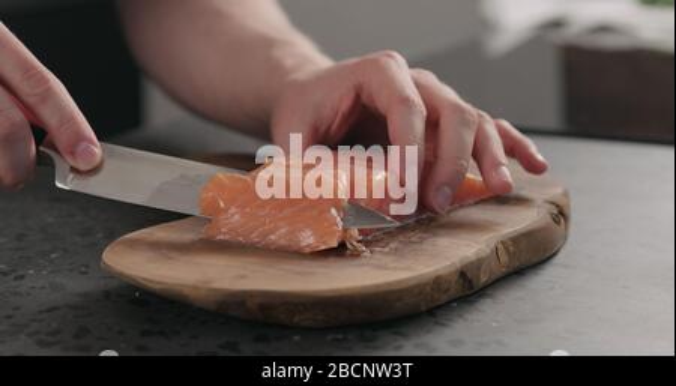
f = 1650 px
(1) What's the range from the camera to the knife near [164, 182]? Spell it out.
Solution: eight hundred seventy-eight millimetres
